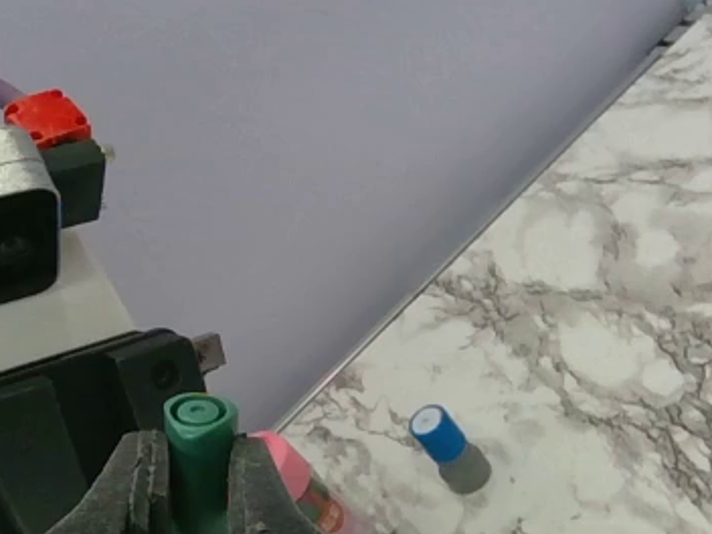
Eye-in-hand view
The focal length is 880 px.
<question>How far does the loose blue cap at 439,437 lie from the point of view of this shot? No need to be exact. Write numbers in words.</question>
<answer>five hundred seventy-six millimetres</answer>
<question>For this image, determine the depth of point 152,443. No need to be exact. Write numbers in words.</question>
<answer>one hundred thirty millimetres</answer>
<question>Depth reading at point 314,397? No need to be exact. Write numbers in words.</question>
<answer>seven hundred sixty-four millimetres</answer>
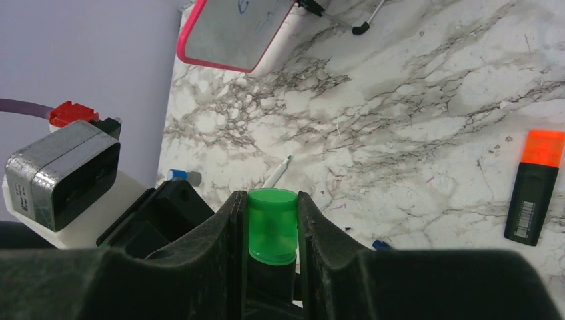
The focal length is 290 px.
<question>How far does the orange-ended black highlighter at 534,193 lie from the point of view of this shot? No need to be exact. Write numbers in words.</question>
<answer>two hundred fifty-seven millimetres</answer>
<question>For this image, determine the depth of point 270,306. No need to be exact. Write numbers in words.</question>
<answer>one hundred sixty-eight millimetres</answer>
<question>Depth reading at point 466,151? No need to be exact. Write numbers in words.</question>
<answer>three hundred nine millimetres</answer>
